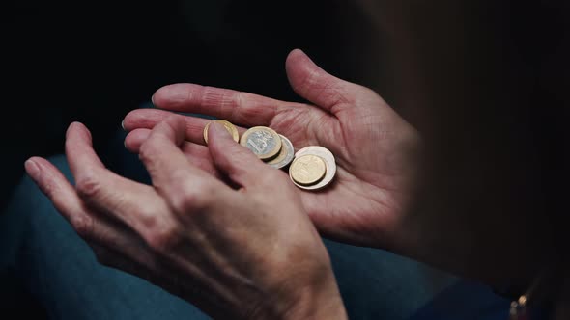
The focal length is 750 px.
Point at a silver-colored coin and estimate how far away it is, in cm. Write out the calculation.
Location: (327, 161)
Edges: (316, 146), (323, 187)
Size in pixels = √((323 - 316)² + (187 - 146)²) = 42 px
Real size ≈ 2.3 cm
Depth = focal length · real size / size in pixels = 750 · 2.3 / 42 = 41.1 cm
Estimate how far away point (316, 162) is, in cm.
40.4
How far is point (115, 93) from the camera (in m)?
0.547
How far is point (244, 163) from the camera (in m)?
0.338
